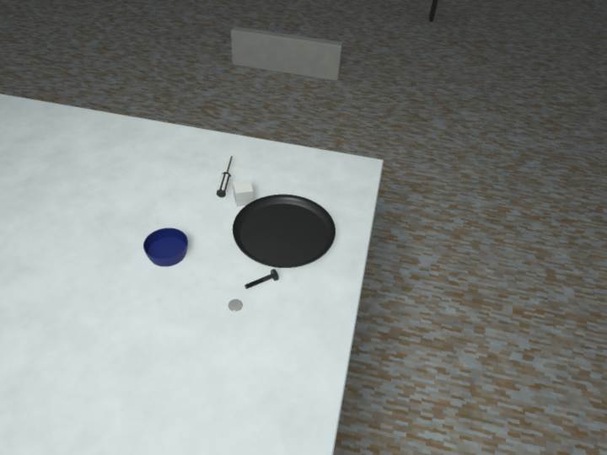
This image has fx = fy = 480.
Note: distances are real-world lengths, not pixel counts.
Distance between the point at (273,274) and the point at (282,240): 8.7cm
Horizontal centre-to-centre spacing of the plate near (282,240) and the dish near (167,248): 20.1cm
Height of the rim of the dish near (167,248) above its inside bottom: 1.8cm
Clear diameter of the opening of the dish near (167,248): 6.8cm
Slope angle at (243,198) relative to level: 90 deg
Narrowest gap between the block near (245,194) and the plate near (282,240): 0.7cm
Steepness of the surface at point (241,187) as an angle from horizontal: 0 deg
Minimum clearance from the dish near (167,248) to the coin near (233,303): 11.6cm
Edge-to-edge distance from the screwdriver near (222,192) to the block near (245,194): 1.2cm
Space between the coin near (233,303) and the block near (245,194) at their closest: 21.6cm
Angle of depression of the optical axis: 44 deg
